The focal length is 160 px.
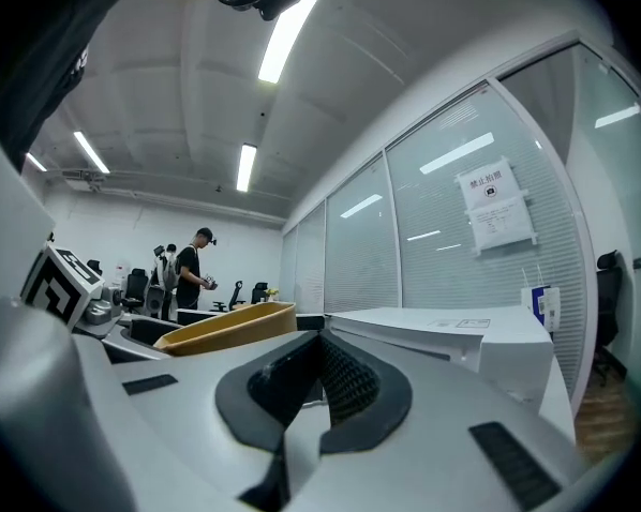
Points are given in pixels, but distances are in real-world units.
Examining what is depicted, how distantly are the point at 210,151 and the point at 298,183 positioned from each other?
1996mm

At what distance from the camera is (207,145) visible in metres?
2.393

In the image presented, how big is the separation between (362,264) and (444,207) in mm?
798

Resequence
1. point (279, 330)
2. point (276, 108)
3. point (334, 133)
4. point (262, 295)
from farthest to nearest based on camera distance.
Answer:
point (262, 295)
point (334, 133)
point (276, 108)
point (279, 330)

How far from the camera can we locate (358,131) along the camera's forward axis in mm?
1698

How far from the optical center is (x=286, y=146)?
2.574 meters

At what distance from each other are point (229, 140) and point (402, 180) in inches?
120.81

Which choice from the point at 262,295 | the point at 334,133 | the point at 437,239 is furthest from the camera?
the point at 262,295

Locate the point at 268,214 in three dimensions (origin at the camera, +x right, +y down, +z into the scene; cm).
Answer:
(-121.0, -95.7, 360.6)

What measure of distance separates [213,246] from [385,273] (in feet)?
11.395

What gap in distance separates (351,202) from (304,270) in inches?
50.07

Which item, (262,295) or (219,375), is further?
(262,295)

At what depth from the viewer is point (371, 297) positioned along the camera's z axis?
1289 mm

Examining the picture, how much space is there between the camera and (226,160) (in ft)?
9.267

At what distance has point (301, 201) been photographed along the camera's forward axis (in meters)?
3.067

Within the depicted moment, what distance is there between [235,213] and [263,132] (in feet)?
5.841

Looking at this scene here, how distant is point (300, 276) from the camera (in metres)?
2.628

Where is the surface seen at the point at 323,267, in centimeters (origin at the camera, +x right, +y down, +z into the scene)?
(3.4, 14.3, 203.4)

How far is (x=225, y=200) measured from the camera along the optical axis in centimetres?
336.2

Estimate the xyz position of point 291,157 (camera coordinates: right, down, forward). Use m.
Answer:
(-0.575, -1.907, 2.833)

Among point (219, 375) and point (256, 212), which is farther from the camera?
point (256, 212)

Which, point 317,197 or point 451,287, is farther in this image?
point 317,197

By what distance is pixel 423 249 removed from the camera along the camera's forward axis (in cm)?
94.1
